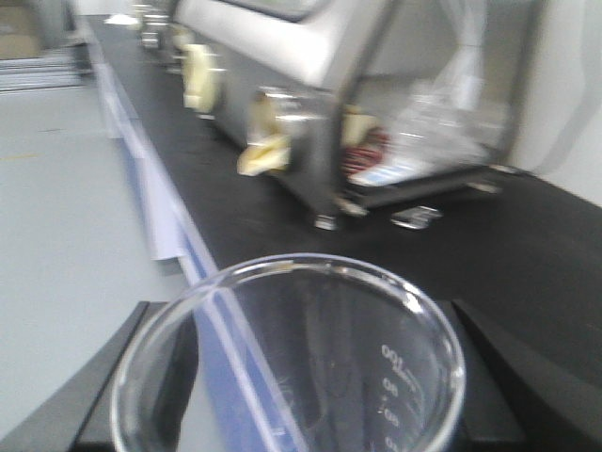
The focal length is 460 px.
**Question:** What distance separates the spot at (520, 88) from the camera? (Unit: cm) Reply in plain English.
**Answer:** Along the camera's viewing axis, the spot at (520, 88) is 82.1 centimetres out.

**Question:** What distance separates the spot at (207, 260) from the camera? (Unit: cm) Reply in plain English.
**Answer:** Along the camera's viewing axis, the spot at (207, 260) is 71.2 centimetres out.

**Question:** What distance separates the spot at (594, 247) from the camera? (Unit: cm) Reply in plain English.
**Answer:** Along the camera's viewing axis, the spot at (594, 247) is 75.0 centimetres out.

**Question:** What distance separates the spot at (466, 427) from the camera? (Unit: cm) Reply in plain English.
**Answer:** Along the camera's viewing axis, the spot at (466, 427) is 7.9 centimetres out.

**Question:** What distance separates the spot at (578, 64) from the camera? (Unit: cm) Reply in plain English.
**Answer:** Along the camera's viewing axis, the spot at (578, 64) is 88.0 centimetres out.

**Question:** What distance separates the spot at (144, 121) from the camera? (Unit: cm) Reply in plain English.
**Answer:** Along the camera's viewing axis, the spot at (144, 121) is 120.8 centimetres out.

